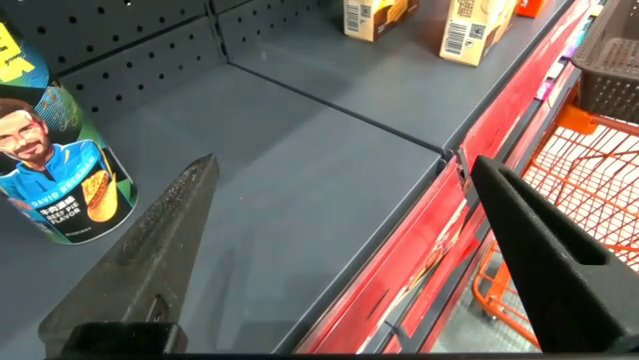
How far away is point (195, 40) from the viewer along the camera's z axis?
13.62 inches

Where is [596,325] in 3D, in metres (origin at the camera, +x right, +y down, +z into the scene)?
(0.058, 0.030, 0.068)

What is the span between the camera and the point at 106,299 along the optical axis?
68 millimetres

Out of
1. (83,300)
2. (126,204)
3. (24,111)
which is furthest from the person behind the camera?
(126,204)

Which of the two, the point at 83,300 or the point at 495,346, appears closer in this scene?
the point at 83,300

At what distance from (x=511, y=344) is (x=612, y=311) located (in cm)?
115.7

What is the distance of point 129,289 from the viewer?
2.78 inches

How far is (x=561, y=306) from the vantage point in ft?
0.254

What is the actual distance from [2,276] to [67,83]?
0.542 feet

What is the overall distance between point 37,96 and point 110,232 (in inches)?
3.94

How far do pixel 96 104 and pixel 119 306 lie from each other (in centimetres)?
30.7

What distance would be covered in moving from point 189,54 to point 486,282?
42.48 inches

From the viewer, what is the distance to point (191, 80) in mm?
360

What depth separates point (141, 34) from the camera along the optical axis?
309 millimetres

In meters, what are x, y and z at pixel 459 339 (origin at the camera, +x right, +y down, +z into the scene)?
(0.434, 0.487, 0.998)

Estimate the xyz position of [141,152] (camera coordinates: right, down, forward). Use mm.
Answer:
(-156, -26, 283)

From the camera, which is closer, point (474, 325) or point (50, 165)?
point (50, 165)

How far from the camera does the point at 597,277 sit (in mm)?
73

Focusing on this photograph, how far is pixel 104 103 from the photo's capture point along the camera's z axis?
309 mm

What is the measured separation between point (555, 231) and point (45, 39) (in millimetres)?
358

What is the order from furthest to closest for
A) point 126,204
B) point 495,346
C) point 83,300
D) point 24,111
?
point 495,346 > point 126,204 > point 24,111 > point 83,300

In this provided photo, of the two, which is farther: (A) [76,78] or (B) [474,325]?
(B) [474,325]

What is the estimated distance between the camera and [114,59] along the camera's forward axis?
0.982ft
